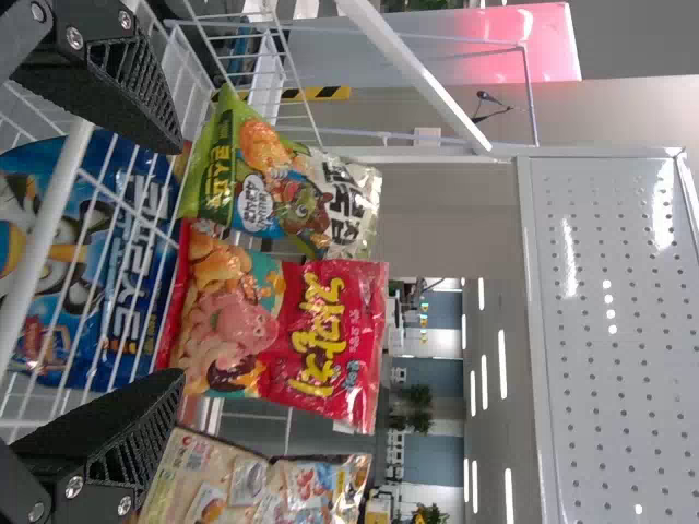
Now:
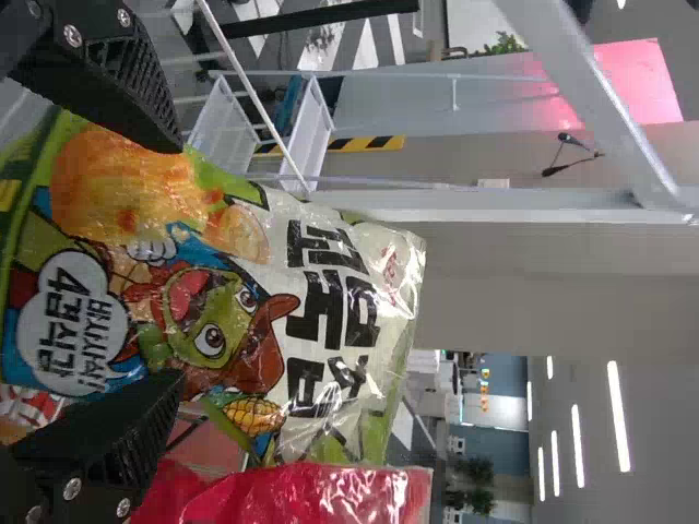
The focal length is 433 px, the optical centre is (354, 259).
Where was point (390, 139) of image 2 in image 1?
[337, 89]
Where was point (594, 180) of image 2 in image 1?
[507, 129]
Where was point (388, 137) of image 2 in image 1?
[335, 87]
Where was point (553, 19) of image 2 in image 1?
[427, 84]
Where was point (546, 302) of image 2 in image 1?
[468, 231]
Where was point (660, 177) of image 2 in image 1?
[476, 137]
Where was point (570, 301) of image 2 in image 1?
[487, 229]
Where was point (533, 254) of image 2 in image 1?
[457, 191]
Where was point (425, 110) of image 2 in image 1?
[368, 63]
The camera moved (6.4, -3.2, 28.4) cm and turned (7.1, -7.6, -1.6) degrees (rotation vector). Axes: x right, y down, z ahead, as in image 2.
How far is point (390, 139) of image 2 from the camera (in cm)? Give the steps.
In image 1: (337, 89)
Lens distortion: small
Without the rotation = (337, 89) rotated by (-7.1, 7.6, 1.6) degrees = (398, 148)
Shift in y = 148 - 139 = 9 px, too small to triangulate
Estimated depth ≈ 188.6 cm
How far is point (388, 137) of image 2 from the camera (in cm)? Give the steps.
In image 1: (335, 87)
Lens distortion: small
Without the rotation = (335, 87) rotated by (-7.1, 7.6, 1.6) degrees = (396, 146)
Shift in y = 146 - 137 = 9 px, too small to triangulate
Estimated depth ≈ 189.6 cm
